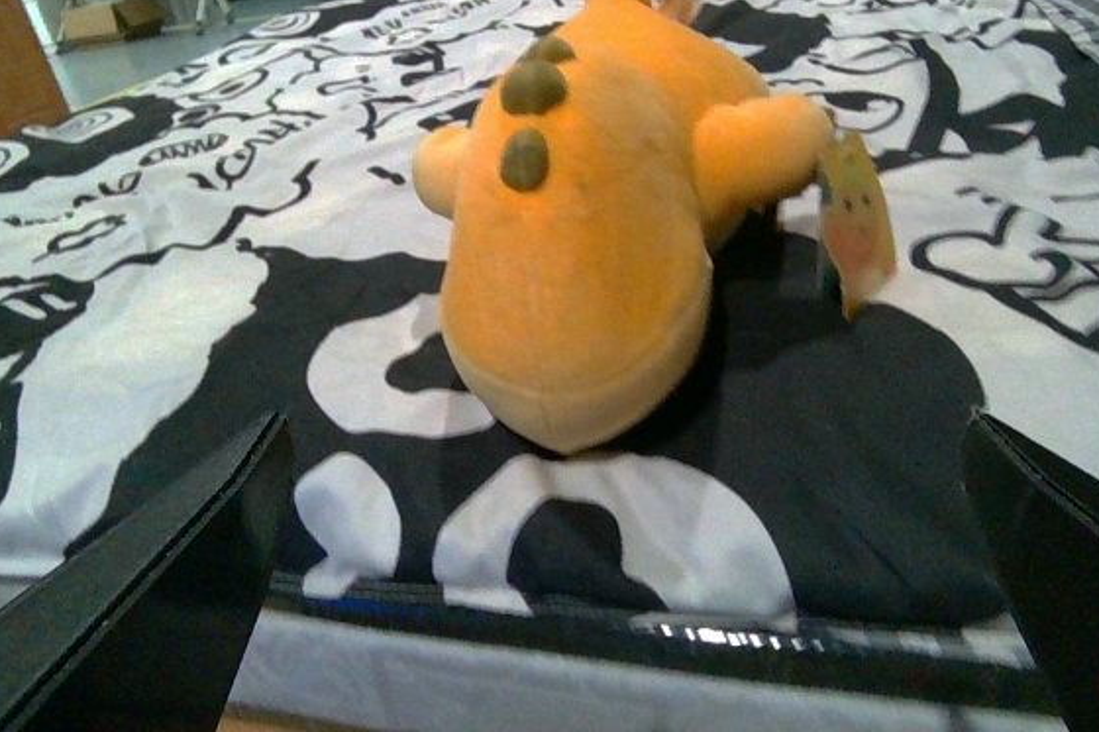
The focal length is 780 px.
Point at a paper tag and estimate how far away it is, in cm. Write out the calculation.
Location: (856, 210)
Edge pixels: (836, 132), (867, 300)
Apparent size = sqrt((867 - 836)**2 + (300 - 132)**2) = 171 px
Real size ~ 7.2 cm
Depth = focal length * real size / apparent size = 780 * 7.2 / 171 = 32.8 cm
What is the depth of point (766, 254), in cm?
38.0
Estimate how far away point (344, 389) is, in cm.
33.5
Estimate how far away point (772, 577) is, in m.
0.229
